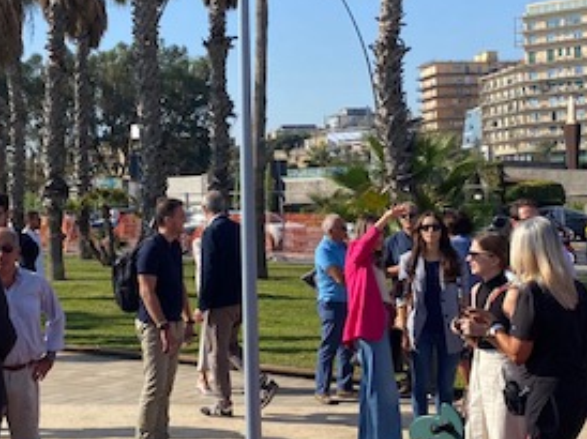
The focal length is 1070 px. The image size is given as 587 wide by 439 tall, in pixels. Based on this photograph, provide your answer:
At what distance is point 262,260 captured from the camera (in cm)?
2613

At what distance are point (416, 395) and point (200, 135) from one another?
190 ft

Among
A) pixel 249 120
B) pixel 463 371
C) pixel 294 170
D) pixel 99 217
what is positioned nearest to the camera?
pixel 249 120

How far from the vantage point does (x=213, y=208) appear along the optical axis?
9717mm

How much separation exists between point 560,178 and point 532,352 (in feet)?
206

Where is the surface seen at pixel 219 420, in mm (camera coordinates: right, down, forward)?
(-678, 1824, 9854)

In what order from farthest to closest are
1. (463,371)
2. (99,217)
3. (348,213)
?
(99,217) → (348,213) → (463,371)

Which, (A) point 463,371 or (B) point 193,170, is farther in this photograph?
(B) point 193,170

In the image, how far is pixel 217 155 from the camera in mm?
27522

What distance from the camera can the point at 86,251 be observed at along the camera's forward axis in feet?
112

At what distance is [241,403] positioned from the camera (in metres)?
10.7

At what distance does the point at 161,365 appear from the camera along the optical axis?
26.6ft

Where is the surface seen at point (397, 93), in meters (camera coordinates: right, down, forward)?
(2.08, -2.55, 21.75)

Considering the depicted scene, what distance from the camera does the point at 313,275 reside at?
10.9 meters

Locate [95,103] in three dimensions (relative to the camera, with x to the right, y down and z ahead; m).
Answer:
(-11.71, -6.83, 62.60)

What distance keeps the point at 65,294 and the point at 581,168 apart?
59910 mm

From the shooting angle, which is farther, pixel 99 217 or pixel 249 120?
pixel 99 217

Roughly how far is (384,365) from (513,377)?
7.20 ft

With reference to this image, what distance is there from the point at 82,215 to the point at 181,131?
117ft

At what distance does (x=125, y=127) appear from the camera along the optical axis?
62.3 meters

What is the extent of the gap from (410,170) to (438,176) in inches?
26.0

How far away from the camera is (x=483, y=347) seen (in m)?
5.82

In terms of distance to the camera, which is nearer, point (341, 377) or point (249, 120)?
point (249, 120)
